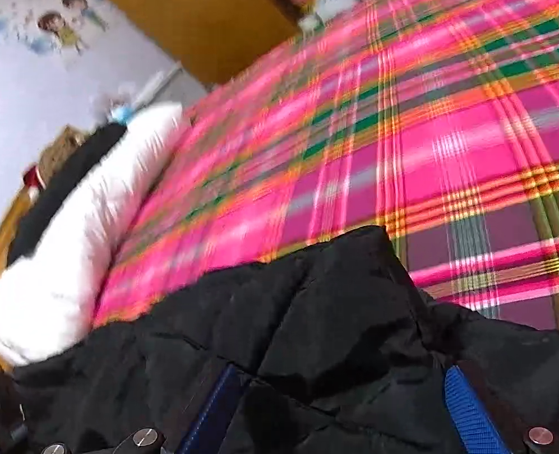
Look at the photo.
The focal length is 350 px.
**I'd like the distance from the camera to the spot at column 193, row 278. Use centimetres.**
around 47.7 cm

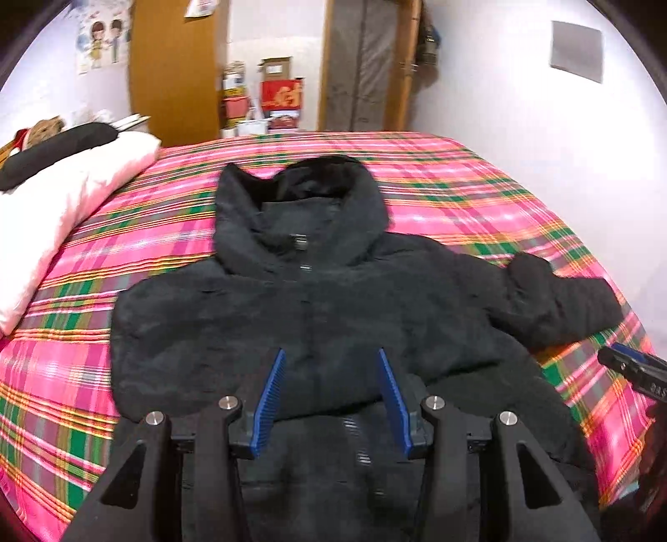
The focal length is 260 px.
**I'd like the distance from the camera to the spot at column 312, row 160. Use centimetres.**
around 41.9 cm

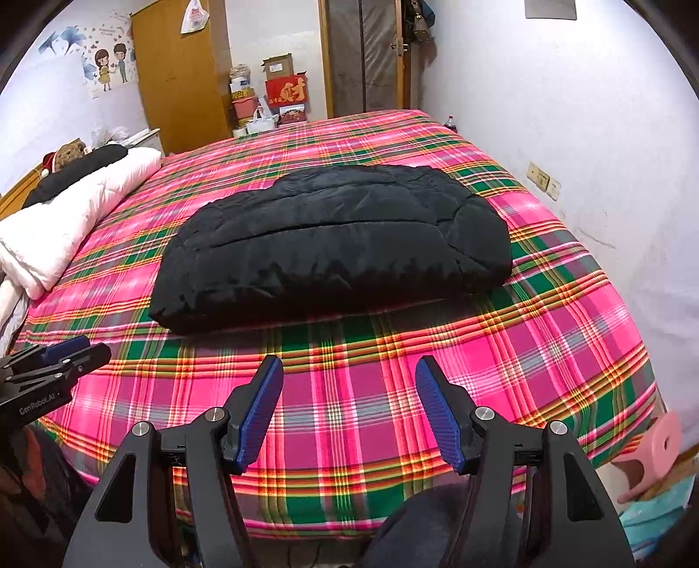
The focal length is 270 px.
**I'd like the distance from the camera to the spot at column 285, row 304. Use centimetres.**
around 29.6 cm

